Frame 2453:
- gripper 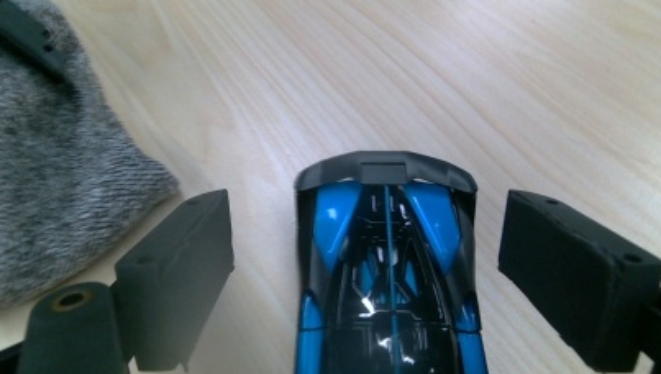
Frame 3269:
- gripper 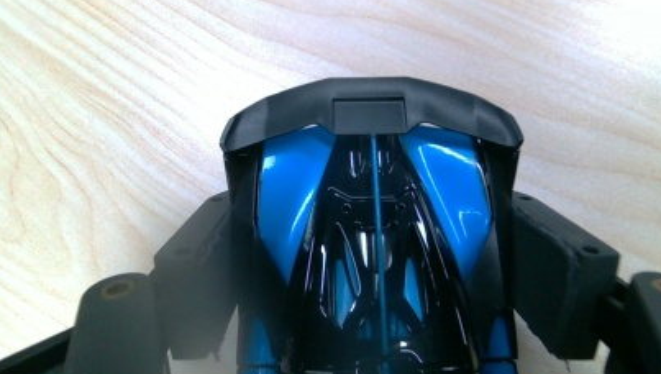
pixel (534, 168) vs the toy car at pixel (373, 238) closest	toy car at pixel (373, 238)
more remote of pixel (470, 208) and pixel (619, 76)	pixel (619, 76)
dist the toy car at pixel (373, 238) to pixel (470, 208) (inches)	0.8
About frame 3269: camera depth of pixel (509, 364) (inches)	2.8
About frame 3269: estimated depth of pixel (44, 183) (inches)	5.1
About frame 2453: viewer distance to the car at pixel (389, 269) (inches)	4.7
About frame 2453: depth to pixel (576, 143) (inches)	7.0
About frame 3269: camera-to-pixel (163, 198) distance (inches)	4.8
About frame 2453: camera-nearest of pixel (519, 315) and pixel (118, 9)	pixel (519, 315)
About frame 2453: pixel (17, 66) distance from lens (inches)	6.2
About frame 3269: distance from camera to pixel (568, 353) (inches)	2.6
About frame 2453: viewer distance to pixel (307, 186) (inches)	5.3
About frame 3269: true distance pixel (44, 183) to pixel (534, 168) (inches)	6.6
